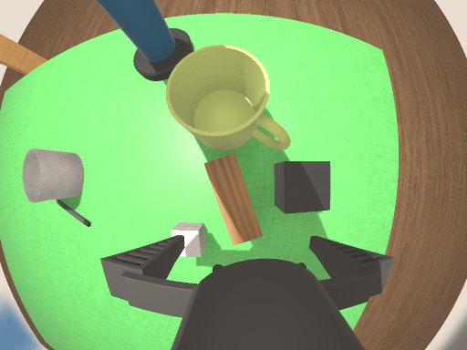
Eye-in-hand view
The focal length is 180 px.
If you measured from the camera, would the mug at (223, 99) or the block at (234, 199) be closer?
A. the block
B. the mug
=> A.
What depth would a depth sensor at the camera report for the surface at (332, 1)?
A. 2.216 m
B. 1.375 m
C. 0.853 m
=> C.
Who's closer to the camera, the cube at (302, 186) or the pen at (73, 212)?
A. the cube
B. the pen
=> A.
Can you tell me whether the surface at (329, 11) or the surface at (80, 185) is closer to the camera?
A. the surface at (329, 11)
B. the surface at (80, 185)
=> B.
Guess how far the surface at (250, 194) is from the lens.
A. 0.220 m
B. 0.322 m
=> A.
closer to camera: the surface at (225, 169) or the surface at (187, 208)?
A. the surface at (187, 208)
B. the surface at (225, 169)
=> B.
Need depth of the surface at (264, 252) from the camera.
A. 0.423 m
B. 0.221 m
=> B.
